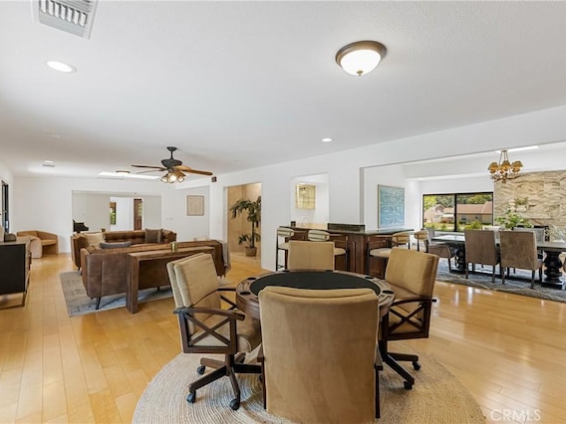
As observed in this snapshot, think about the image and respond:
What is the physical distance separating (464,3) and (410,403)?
2487 millimetres

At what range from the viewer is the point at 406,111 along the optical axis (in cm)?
309

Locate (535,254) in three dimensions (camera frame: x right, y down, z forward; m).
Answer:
(4.26, 0.71, 4.71)

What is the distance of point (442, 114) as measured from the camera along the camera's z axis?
3.16 meters

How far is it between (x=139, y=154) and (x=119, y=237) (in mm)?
3155

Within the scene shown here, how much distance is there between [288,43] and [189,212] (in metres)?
10.5

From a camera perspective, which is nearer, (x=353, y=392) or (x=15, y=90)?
(x=353, y=392)

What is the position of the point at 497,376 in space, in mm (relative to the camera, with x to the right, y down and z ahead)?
(1761, 1350, 2302)

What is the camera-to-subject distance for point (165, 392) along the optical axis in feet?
7.15

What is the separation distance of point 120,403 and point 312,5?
9.16 feet

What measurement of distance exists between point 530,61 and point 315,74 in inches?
60.4

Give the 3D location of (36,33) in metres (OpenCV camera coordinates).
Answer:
(-1.45, -1.06, 1.77)

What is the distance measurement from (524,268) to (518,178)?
3.80 metres

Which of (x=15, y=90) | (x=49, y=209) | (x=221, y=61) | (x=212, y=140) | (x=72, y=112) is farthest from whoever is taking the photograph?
(x=49, y=209)

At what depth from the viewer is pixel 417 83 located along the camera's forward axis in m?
2.38

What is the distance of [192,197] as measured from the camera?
1163 centimetres

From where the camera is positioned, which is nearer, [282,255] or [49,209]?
[282,255]

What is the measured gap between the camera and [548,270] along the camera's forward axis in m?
5.00

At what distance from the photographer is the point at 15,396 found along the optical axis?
85.2 inches

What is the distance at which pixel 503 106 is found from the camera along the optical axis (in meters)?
2.88

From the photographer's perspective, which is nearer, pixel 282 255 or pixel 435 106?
pixel 435 106

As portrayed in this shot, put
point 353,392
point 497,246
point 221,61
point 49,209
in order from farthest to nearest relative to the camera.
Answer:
point 49,209
point 497,246
point 221,61
point 353,392

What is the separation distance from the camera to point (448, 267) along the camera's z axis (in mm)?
6278
